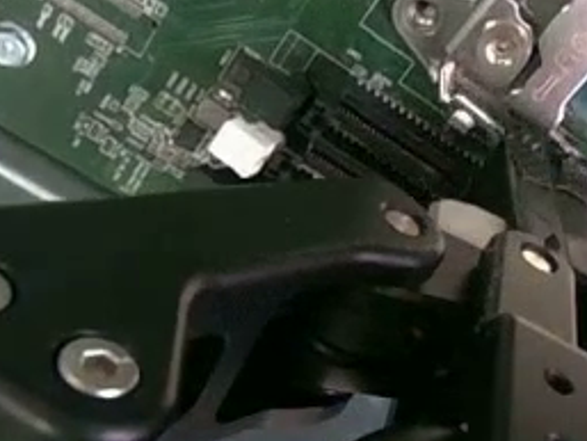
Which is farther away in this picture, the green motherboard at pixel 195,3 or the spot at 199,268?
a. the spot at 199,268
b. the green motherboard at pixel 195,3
b
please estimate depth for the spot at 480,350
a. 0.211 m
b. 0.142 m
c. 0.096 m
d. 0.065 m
c
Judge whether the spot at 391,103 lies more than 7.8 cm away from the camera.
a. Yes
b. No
a
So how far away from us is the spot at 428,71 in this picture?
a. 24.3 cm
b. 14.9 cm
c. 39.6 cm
b
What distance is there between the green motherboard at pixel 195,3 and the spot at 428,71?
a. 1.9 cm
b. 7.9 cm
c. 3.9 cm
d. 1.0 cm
c
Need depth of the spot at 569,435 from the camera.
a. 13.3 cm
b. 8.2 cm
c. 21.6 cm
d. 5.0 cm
b
